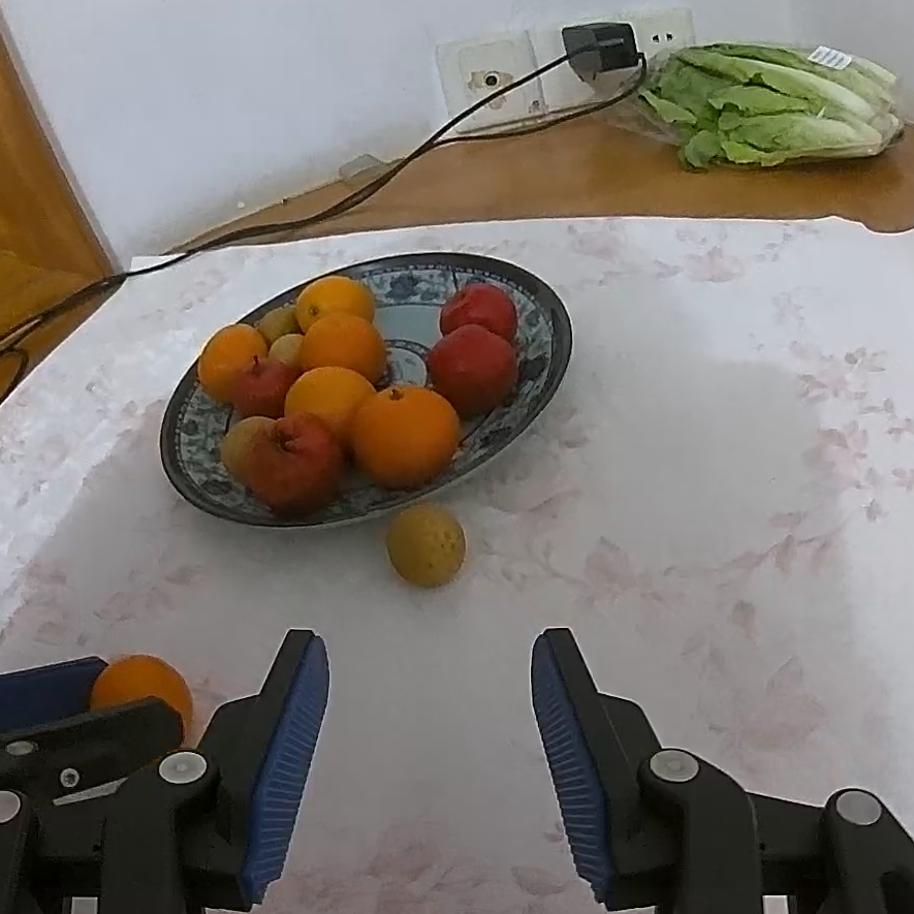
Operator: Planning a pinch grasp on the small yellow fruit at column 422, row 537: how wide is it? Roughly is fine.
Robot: 23 mm
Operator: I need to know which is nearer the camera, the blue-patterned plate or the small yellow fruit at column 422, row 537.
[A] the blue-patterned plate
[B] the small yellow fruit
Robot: [B]
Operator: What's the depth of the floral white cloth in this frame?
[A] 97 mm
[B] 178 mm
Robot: [B]
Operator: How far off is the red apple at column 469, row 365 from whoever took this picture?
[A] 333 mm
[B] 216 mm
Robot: [B]
